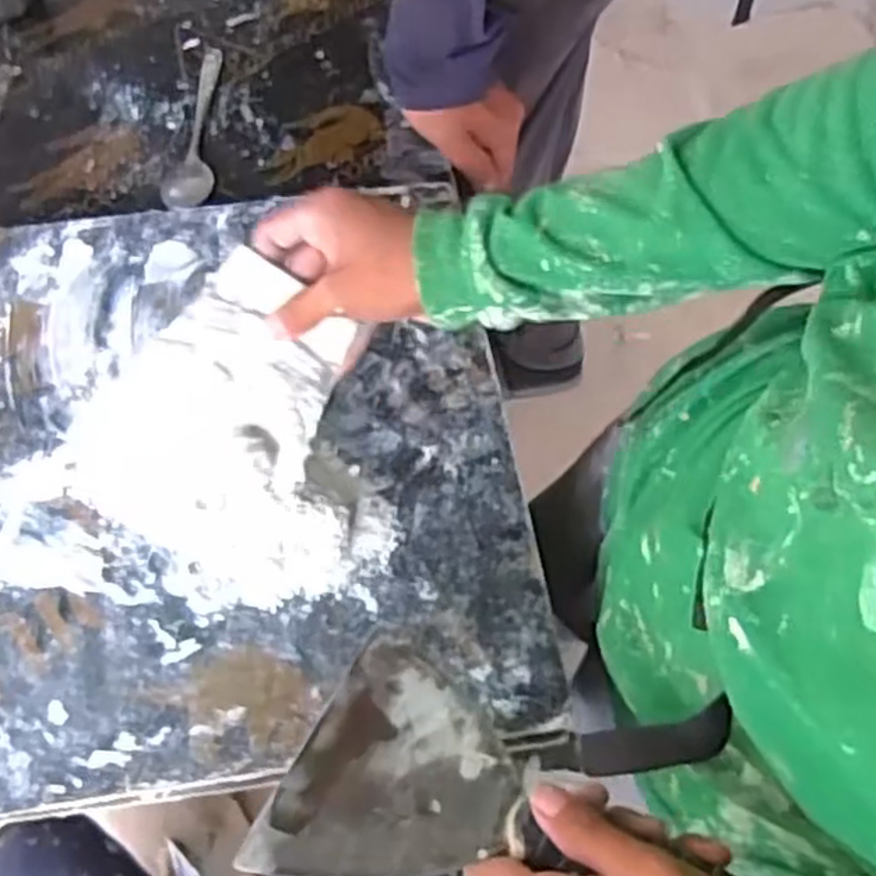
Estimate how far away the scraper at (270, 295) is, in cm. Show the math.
Opposite edges: (221, 264), (359, 356)
Real span ≈ 9.4 cm
Span in pixels = sqrt((359 - 221)^2 + (356 - 264)^2) = 166 px
Focal length ≈ 910 px
Depth = focal length * real span / span in pixels = 910 * 9.4 / 166 = 51.5 cm
